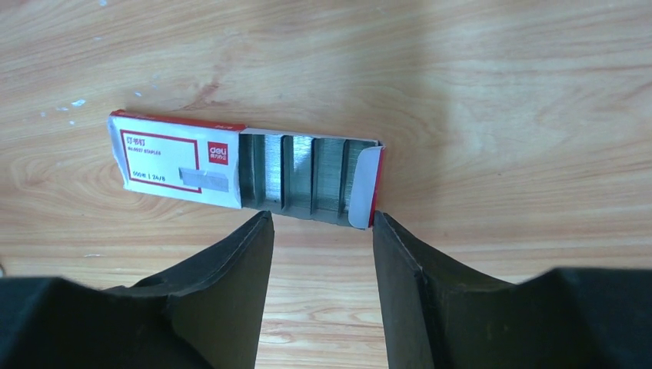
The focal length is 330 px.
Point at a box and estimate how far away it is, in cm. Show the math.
Position in the image: (304, 176)
Endpoints: (237, 208), (247, 127)
Span in the image = sqrt((247 - 237)^2 + (208 - 127)^2) = 82 px
Real span: about 3.8 cm
Distance = focal length * real span / span in the image = 330 * 3.8 / 82 = 15.3 cm
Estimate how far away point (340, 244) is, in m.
0.166
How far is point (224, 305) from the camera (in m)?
0.080
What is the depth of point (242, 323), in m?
0.097
